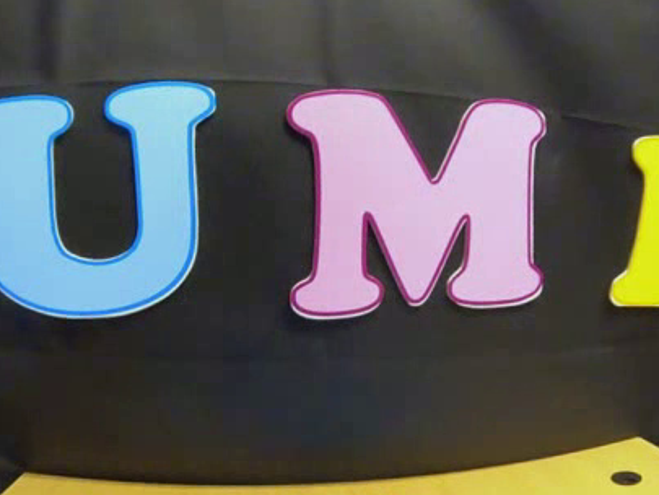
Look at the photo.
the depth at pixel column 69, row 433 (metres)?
0.618 m.
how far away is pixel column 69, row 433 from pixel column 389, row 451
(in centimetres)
46.5 cm.
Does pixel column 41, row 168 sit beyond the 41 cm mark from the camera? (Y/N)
Y.
